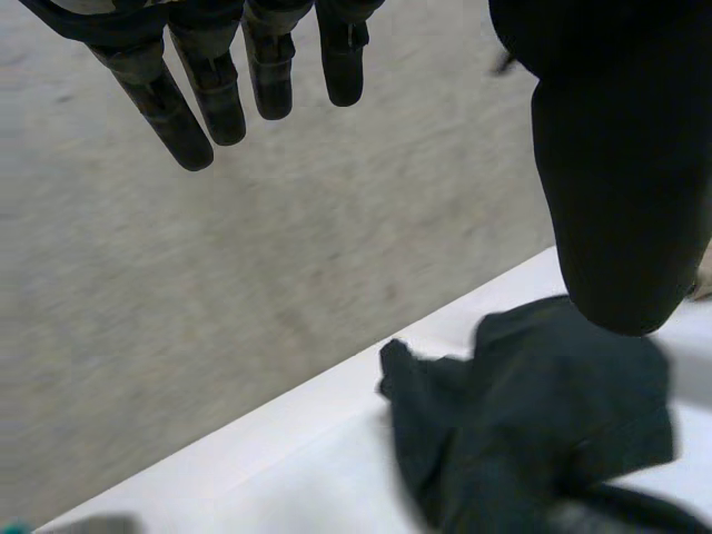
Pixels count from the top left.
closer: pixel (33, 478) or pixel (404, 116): pixel (33, 478)
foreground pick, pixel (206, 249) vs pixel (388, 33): pixel (206, 249)
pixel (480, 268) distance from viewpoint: 83.8 centimeters
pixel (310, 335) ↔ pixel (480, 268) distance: 35.7 centimeters
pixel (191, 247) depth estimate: 60.9 centimeters
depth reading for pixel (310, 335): 69.4 centimeters
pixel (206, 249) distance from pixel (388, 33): 46.3 centimeters
